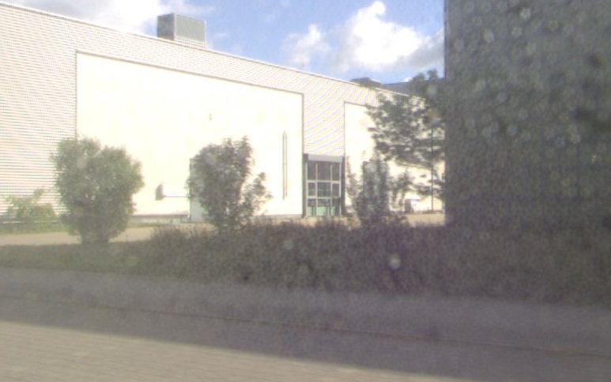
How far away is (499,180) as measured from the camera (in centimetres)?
1439

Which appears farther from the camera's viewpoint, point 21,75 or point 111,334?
point 21,75

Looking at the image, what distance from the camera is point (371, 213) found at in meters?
15.9

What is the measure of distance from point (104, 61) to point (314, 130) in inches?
631

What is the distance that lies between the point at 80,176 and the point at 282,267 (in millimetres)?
9419

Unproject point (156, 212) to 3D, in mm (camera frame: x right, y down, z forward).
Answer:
(-7025, 970, 37758)

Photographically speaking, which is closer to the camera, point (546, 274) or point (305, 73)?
point (546, 274)

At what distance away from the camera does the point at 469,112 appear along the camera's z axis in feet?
39.6

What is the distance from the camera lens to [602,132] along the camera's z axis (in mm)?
16226

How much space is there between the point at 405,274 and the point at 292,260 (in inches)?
82.9

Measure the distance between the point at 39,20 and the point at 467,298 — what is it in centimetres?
2712

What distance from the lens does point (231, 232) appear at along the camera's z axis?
1622 cm

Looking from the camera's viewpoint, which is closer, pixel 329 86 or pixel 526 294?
pixel 526 294

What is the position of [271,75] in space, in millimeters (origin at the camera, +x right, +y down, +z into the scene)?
(-1892, -6335, 44561)

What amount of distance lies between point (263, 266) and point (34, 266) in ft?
19.2

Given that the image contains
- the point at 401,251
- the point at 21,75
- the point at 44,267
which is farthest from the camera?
the point at 21,75

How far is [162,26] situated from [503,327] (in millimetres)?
35823

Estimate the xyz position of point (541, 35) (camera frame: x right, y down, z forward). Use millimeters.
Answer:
(5298, -3352, 17019)

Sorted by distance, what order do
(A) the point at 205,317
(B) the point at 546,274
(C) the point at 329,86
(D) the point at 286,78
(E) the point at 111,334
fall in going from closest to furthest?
(E) the point at 111,334, (A) the point at 205,317, (B) the point at 546,274, (D) the point at 286,78, (C) the point at 329,86

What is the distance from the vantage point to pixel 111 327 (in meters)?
8.71

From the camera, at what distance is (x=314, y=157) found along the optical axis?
47.7 metres

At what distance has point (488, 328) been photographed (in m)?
7.94

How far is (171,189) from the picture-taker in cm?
3856
